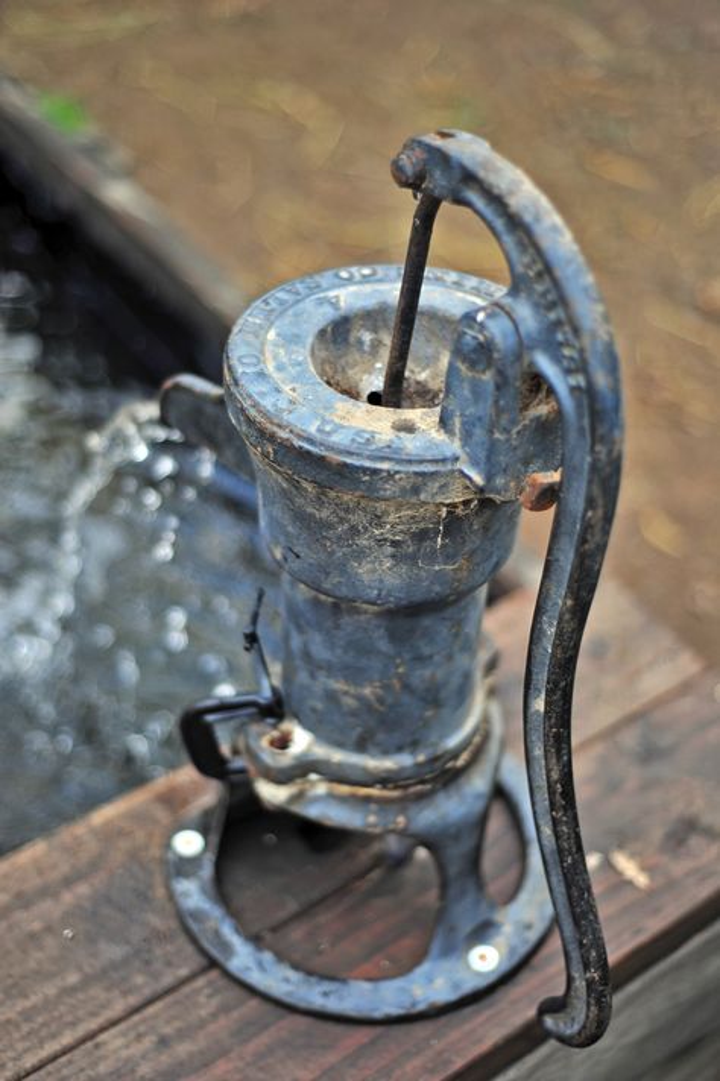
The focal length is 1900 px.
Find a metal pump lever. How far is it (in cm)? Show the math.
Position in the image: (498, 465)
Endpoints: (476, 138), (597, 1034)
Span in the image = sqrt((597 - 476)^2 + (1034 - 138)^2) = 904 px
Physical span ≈ 34.5 cm
Depth = focal length * physical span / span in the image = 1900 * 34.5 / 904 = 72.5 cm
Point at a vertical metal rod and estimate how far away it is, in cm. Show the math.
Position in the image: (409, 299)
Endpoints: (389, 407), (429, 195)
Span in the image = sqrt((429 - 389)^2 + (407 - 195)^2) = 216 px
Physical span ≈ 8.9 cm
Depth = focal length * physical span / span in the image = 1900 * 8.9 / 216 = 78.3 cm
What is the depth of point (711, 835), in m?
1.03
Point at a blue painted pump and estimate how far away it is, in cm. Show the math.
Position in the image: (406, 579)
Endpoints: (398, 1011), (444, 131)
Span in the image = sqrt((444 - 398)^2 + (1011 - 131)^2) = 881 px
Physical span ≈ 37.8 cm
Depth = focal length * physical span / span in the image = 1900 * 37.8 / 881 = 81.5 cm
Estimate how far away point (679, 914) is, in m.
0.99
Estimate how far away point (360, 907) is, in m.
0.99
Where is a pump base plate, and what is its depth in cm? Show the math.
Position in the image: (454, 937)
Endpoints: (190, 934), (546, 891)
Span in the image = sqrt((546 - 190)^2 + (934 - 891)^2) = 359 px
Physical span ≈ 17.9 cm
Depth = focal length * physical span / span in the image = 1900 * 17.9 / 359 = 94.7 cm
